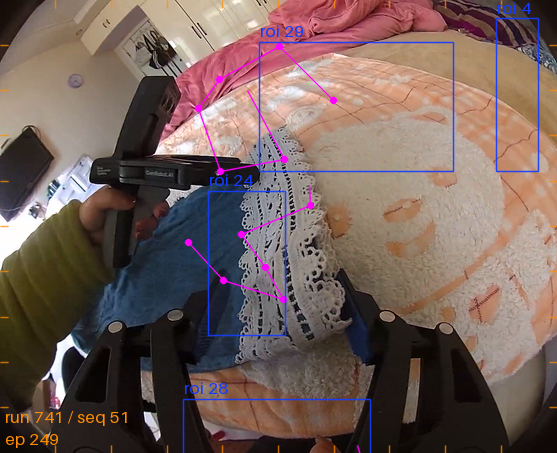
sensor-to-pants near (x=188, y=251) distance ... 20 cm
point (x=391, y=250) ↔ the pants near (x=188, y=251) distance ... 18 cm
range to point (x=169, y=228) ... 24 cm
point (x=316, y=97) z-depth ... 29 cm
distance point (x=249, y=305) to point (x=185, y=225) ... 15 cm
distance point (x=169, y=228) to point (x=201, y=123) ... 42 cm
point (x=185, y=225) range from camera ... 23 cm
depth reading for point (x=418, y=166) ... 14 cm
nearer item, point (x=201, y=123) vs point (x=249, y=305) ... point (x=249, y=305)
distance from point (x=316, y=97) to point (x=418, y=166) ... 22 cm
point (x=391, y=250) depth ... 11 cm
